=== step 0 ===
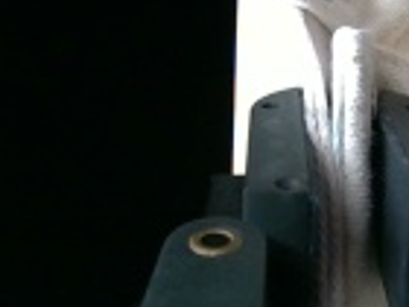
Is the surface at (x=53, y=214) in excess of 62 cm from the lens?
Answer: Yes.
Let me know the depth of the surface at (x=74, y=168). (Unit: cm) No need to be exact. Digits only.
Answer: 117
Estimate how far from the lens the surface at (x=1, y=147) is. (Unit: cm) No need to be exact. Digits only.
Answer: 111
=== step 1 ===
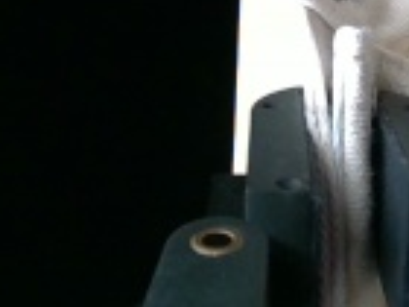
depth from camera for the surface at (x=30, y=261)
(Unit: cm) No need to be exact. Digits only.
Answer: 115
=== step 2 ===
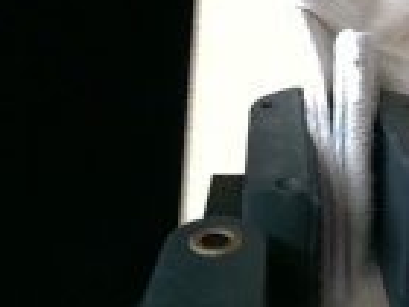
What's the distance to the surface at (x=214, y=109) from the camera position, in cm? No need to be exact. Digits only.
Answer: 60
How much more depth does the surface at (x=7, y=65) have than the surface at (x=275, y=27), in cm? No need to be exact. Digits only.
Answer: 44
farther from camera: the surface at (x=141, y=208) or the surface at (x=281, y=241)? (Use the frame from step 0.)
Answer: surface at (x=141, y=208)
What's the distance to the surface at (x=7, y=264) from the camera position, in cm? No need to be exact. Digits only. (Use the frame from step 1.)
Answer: 114
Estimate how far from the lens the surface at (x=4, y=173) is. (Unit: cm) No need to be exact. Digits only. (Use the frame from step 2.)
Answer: 99
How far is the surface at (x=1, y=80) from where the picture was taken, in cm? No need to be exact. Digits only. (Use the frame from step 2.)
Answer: 97
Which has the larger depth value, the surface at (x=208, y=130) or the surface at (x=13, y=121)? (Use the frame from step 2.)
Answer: surface at (x=13, y=121)
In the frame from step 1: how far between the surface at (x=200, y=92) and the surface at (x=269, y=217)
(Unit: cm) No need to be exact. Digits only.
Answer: 119
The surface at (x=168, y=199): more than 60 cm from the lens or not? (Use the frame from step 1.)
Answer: Yes.
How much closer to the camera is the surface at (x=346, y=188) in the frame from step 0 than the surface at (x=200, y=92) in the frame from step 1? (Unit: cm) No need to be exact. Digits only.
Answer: 117
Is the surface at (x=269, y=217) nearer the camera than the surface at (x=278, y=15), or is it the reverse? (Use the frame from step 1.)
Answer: surface at (x=269, y=217)
